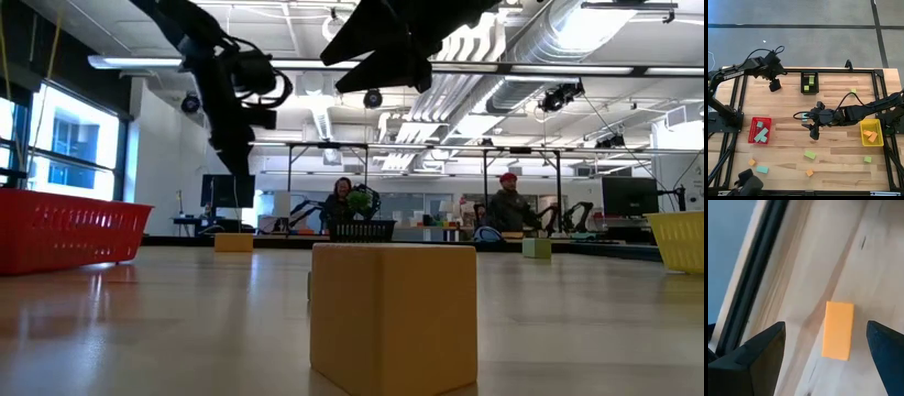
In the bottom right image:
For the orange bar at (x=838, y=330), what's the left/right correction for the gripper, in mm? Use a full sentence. The horizontal offset in the image from the tool tip to the orange bar at (x=838, y=330) is 16 mm to the right.
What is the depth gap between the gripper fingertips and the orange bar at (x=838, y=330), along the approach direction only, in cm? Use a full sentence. The fingertips would draw even with the orange bar at (x=838, y=330) after a forward move of 6.7 cm.
